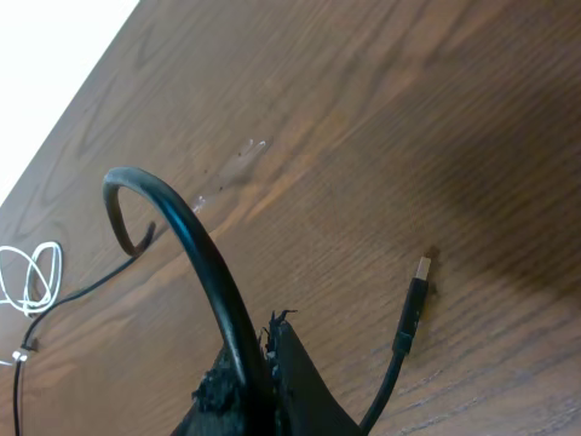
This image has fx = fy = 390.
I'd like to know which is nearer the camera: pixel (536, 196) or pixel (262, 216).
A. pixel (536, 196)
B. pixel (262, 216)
A
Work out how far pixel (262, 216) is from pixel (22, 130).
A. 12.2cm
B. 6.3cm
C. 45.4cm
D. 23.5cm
C
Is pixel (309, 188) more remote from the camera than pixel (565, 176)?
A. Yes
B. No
A
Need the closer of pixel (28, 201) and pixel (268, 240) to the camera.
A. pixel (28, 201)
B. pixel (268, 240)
B
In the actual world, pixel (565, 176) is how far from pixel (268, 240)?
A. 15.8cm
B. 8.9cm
A
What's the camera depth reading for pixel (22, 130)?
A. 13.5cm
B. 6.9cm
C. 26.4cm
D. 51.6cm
D
